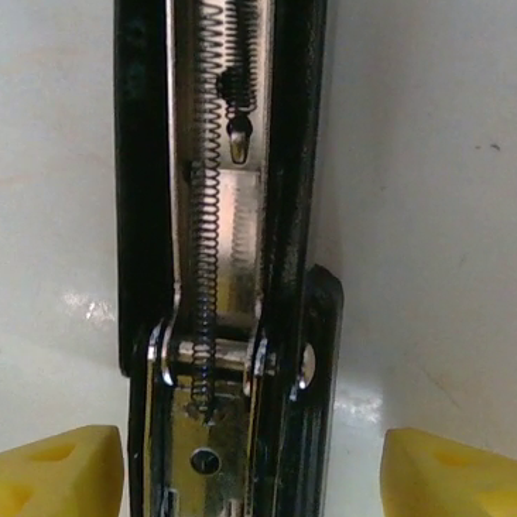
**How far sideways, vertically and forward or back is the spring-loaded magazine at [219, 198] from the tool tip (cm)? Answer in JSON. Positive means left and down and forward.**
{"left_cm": 0.4, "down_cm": -4.7, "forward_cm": -0.3}

